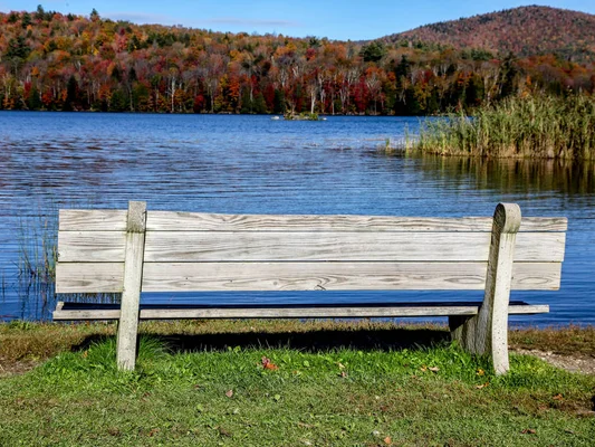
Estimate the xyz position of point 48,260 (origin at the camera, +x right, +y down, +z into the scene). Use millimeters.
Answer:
(-3062, 460, 10090)

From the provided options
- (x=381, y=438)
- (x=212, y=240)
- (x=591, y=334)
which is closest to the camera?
(x=381, y=438)

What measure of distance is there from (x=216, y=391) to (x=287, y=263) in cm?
79

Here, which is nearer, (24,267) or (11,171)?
(24,267)

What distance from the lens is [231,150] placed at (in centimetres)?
3596

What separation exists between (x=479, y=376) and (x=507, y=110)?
2340cm

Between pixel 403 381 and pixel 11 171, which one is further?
pixel 11 171

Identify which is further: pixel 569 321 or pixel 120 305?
pixel 569 321

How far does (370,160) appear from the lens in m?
31.1

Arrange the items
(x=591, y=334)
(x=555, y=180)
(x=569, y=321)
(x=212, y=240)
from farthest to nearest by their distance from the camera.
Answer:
(x=555, y=180)
(x=569, y=321)
(x=591, y=334)
(x=212, y=240)

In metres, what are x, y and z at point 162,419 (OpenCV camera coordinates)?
(-0.64, 0.92, 3.87)

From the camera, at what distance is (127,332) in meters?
4.45

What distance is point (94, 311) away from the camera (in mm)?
4420

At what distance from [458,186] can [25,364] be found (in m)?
18.0

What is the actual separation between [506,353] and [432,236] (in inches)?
32.8

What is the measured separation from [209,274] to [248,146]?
34.5 meters

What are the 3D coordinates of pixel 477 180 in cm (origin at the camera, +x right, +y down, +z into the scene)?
(504, -121, 2323)

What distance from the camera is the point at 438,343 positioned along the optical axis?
5.40 m

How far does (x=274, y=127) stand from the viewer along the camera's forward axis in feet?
208

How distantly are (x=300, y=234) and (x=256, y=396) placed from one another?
0.89 meters

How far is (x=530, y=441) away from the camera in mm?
3749

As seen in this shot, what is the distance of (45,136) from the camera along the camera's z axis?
45177mm

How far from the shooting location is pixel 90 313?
440 cm
